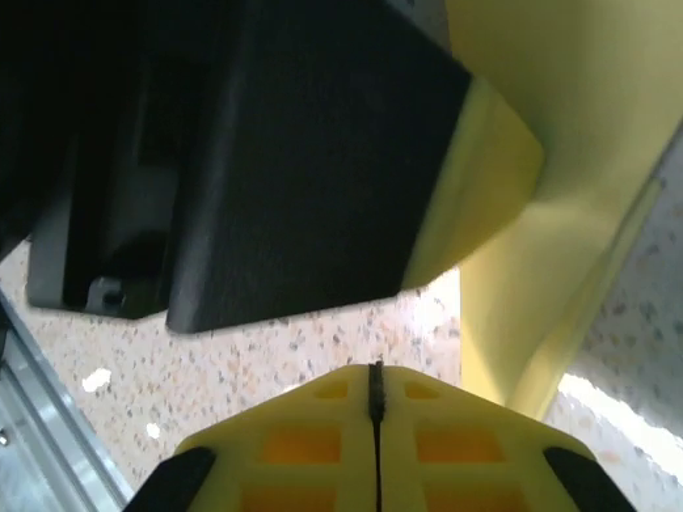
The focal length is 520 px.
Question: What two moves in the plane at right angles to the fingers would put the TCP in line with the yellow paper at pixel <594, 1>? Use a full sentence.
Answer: To aim the arm at the yellow paper at pixel <594, 1>, jog it 4 cm right and 6 cm up.

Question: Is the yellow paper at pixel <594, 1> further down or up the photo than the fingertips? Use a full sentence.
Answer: In the photo, the yellow paper at pixel <594, 1> appears further up.

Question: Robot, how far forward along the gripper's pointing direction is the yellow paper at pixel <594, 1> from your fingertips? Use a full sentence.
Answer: Counting only the direction the gripper points, the yellow paper at pixel <594, 1> is ahead of the jaw tips by 3 cm.

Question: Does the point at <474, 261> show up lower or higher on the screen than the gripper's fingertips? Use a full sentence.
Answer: The point at <474, 261> is higher in the camera image.

